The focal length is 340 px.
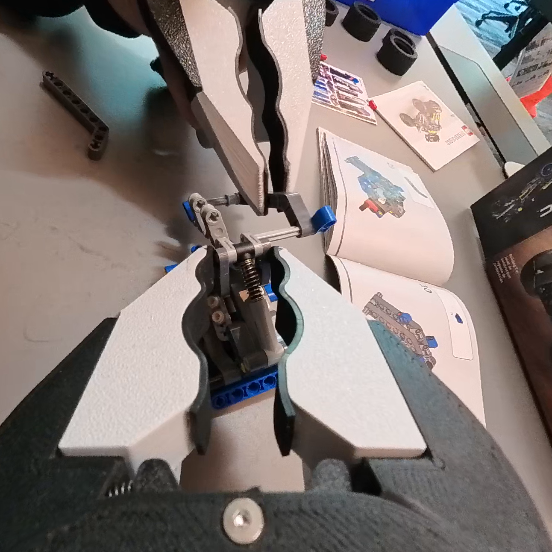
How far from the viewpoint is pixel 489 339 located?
279 mm

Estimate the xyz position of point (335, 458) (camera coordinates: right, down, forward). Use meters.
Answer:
(0.011, 0.034, 0.066)

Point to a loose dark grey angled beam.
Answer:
(77, 112)

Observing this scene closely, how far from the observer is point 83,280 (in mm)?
159

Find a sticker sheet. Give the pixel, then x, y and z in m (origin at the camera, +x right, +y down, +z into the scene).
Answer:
(342,92), at (0.065, -0.189, 0.366)

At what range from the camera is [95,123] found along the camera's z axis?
0.640ft

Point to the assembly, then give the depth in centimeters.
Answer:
(245, 314), 14.6 centimeters

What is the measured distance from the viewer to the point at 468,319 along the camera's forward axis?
251mm

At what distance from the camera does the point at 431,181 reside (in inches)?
14.12

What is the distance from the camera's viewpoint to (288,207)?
0.545ft

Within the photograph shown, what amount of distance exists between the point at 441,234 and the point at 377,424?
246mm

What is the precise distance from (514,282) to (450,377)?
123 mm

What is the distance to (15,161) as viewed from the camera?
0.170 m

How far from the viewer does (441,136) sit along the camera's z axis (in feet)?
1.350

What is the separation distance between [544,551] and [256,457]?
4.92 inches

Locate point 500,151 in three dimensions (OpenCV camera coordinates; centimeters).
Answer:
(28.1, -15.8, 47.3)
